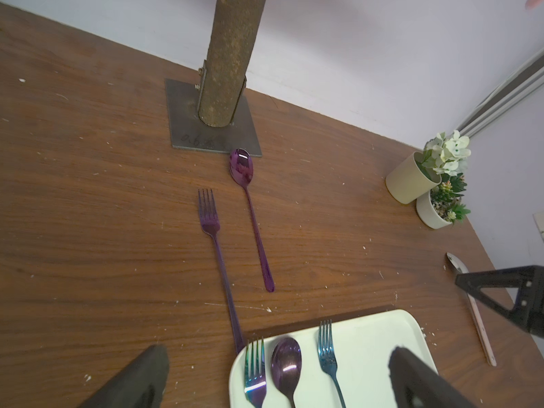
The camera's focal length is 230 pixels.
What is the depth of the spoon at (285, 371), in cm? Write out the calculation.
Real size ≈ 3.3 cm
Opposite edges: (271, 371), (300, 373)
Size in pixels = sqrt((300 - 271)^2 + (373 - 371)^2) = 29 px
Distance = focal length * real size / size in pixels = 230 * 3.3 / 29 = 26.2 cm
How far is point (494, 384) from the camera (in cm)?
42.7
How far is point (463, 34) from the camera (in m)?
0.530
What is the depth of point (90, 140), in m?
0.312
